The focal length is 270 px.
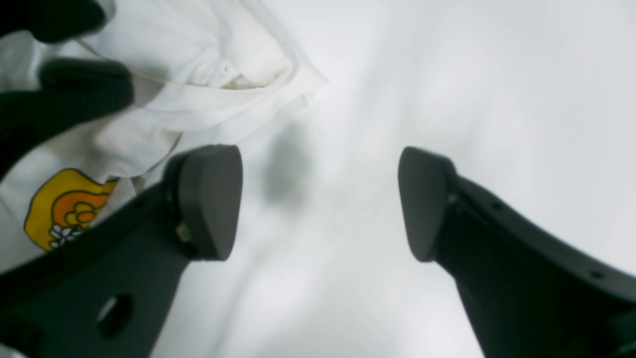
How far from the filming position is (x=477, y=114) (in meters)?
0.23

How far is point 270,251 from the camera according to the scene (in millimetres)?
214

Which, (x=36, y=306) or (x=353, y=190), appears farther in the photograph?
(x=353, y=190)

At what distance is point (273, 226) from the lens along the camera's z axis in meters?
0.22

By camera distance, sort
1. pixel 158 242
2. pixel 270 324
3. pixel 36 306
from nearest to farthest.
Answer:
pixel 36 306 → pixel 158 242 → pixel 270 324

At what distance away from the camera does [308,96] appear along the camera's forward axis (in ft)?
0.75

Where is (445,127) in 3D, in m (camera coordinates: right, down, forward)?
(0.107, -0.044, 0.230)

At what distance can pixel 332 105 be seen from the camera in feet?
0.75

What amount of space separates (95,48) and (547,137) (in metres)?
0.38

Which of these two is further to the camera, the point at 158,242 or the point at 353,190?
the point at 353,190

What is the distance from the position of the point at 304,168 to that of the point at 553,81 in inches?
9.14

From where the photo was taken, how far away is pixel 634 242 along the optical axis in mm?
221

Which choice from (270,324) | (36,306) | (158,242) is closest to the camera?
(36,306)

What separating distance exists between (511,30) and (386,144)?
0.16 meters

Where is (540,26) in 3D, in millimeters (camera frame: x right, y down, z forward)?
(201, -139, 244)

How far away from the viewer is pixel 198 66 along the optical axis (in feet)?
0.72

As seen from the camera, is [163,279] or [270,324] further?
[270,324]

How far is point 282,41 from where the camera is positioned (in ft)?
0.76

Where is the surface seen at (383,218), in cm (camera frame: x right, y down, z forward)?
(5.2, 3.1, 21.9)

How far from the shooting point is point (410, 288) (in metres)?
0.21

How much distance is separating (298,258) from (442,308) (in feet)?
0.39

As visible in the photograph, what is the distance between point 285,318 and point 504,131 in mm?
236

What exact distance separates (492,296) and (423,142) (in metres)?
0.18
